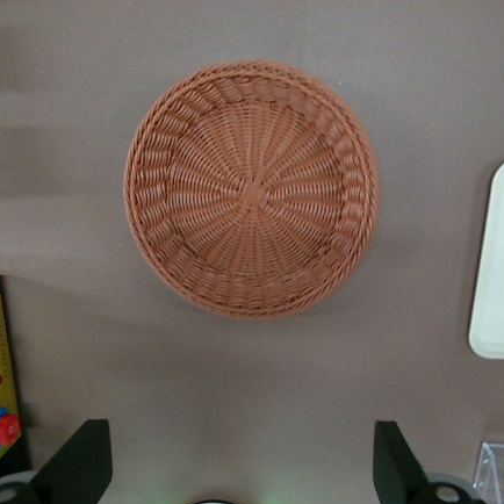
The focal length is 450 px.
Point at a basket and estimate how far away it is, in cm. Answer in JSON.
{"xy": [251, 189], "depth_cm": 55.9}
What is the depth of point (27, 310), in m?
0.637
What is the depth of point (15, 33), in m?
0.528
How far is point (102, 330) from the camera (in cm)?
64.0
